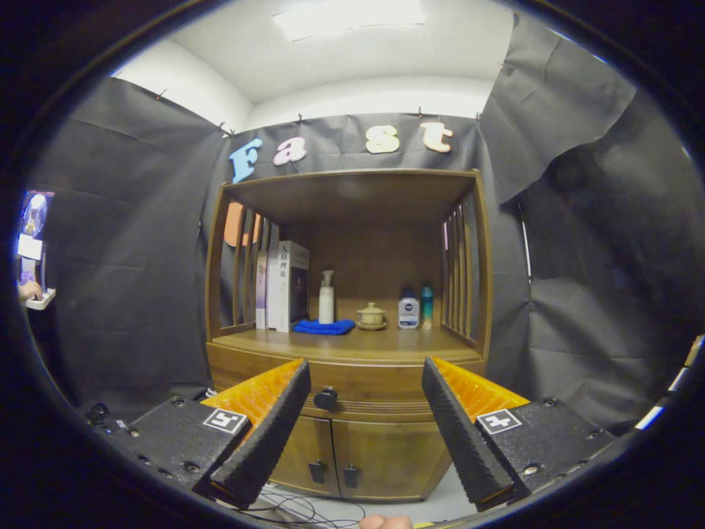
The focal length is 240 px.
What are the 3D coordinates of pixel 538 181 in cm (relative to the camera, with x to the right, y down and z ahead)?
(77.1, -41.3, 69.7)

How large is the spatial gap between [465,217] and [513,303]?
2.035 feet

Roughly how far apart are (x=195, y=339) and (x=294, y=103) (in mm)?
2148

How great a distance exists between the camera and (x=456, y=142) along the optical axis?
1.058 metres

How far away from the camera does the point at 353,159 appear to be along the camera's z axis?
1203 millimetres

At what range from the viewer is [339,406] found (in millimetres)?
339

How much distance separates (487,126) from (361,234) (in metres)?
1.028

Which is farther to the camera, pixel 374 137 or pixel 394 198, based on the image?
pixel 374 137

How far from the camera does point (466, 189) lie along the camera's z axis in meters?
0.442

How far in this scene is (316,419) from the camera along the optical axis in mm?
336

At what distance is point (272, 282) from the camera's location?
1.965 ft

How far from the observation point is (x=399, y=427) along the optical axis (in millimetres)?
309

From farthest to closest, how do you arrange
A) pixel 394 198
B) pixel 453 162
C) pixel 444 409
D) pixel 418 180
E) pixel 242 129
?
pixel 242 129
pixel 453 162
pixel 394 198
pixel 418 180
pixel 444 409

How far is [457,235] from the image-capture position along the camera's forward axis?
20.55 inches

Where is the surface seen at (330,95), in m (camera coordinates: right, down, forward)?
(-0.218, -1.601, 1.452)

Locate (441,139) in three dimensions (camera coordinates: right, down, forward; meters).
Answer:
(0.486, -0.813, 1.086)

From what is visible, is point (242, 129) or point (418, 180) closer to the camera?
point (418, 180)

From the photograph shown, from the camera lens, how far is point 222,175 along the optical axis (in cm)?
124.8

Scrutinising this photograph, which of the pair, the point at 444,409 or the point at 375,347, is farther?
the point at 375,347

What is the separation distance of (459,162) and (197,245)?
1.522 m

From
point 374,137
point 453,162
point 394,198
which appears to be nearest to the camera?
point 394,198

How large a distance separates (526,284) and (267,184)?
1014 millimetres

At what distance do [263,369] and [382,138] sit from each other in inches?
54.41
